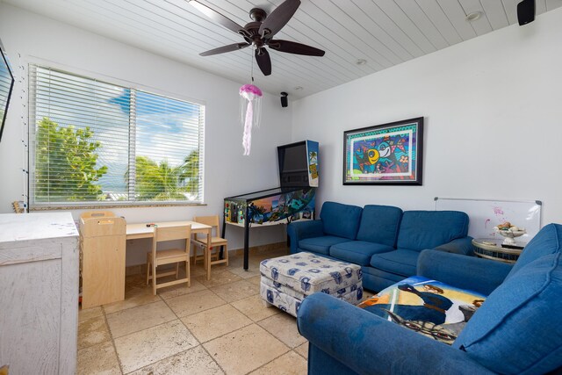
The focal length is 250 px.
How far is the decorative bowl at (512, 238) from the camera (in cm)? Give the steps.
Edges: (498, 233), (526, 233)
True size ≈ 23.6 cm
Apparent size = 526 − 498 = 28 px
Distance from the camera = focal length × true size / apparent size = 250 × 23.6 / 28 = 210.7 cm
